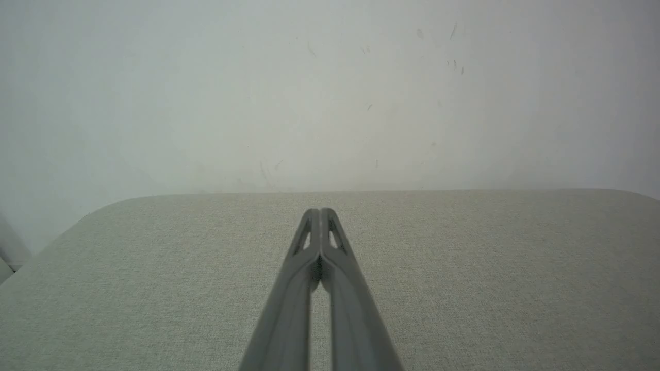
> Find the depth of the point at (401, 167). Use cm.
58.1 cm.
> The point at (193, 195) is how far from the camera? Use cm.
44.7 cm.
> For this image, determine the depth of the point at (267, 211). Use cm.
38.1 cm.
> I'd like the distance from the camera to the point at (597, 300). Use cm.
22.8 cm.
